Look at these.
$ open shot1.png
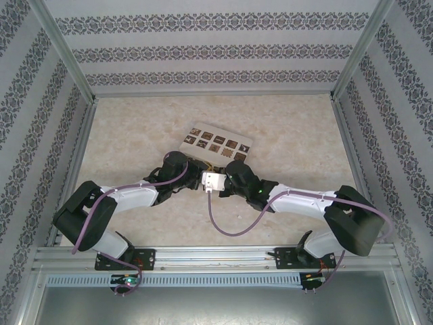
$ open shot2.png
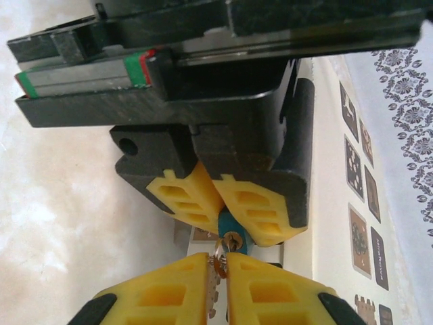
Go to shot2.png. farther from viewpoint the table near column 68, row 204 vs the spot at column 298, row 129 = The table near column 68, row 204
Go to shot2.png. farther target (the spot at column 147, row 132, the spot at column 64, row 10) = The spot at column 64, row 10
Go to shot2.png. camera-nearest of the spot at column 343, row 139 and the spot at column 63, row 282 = The spot at column 63, row 282
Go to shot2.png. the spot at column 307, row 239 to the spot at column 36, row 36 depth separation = 0.056m
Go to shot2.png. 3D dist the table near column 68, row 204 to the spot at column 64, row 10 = 0.142m
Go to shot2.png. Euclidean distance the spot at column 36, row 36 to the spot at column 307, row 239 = 0.121m
